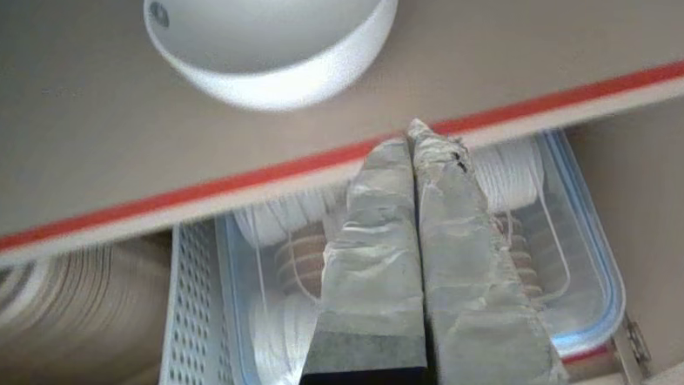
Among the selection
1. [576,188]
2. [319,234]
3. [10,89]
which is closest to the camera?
[10,89]

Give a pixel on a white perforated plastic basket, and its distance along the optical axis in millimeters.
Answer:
(190, 327), 536 millimeters

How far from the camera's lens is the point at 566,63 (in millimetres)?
265

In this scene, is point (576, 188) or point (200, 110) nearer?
point (200, 110)

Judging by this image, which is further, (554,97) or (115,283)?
(115,283)

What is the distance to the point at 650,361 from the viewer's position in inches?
16.26

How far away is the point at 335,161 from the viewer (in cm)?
27.4

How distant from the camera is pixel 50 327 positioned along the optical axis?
1.419 ft

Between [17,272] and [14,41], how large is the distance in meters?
0.152

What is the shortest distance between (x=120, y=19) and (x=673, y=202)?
1.127 feet

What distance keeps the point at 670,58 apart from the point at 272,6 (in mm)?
194

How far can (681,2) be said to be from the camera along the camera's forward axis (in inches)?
10.18

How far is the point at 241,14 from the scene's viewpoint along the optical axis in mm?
280

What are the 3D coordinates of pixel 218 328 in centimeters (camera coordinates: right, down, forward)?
(-13.1, 14.6, 61.3)

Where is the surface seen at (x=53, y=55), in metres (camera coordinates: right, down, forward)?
(-0.172, -0.082, 0.340)

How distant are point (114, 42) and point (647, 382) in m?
0.458

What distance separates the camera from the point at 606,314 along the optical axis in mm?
394

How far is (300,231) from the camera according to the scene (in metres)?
0.503
